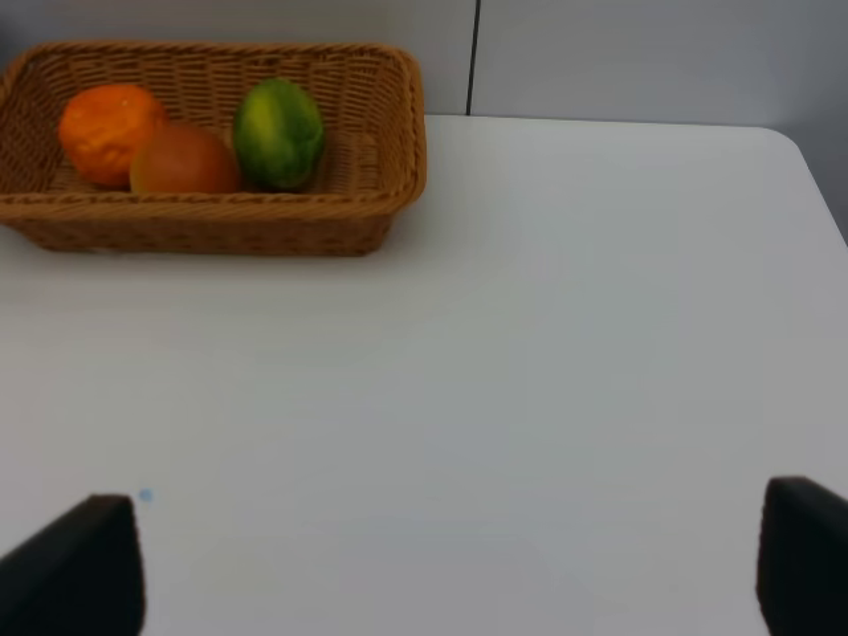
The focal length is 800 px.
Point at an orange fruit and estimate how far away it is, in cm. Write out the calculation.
Location: (110, 119)
Edges: (79, 173), (133, 87)
Apparent span = sqrt((133 - 79)^2 + (173 - 87)^2) = 102 px
Real span: about 6.8 cm
Depth = focal length * real span / apparent span = 800 * 6.8 / 102 = 53.3 cm
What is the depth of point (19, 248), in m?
0.54
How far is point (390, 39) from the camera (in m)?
0.61
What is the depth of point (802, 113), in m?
0.65
